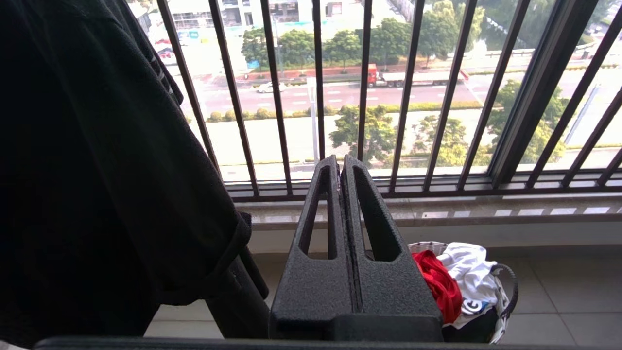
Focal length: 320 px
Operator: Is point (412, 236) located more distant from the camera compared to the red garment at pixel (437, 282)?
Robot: Yes
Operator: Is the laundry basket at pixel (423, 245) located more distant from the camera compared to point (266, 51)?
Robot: Yes
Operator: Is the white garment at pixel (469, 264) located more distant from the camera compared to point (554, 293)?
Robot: No
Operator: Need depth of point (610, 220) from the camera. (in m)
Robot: 1.105 metres
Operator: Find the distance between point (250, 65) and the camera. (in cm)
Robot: 86.8 centimetres
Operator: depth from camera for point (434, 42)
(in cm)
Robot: 82.3 centimetres
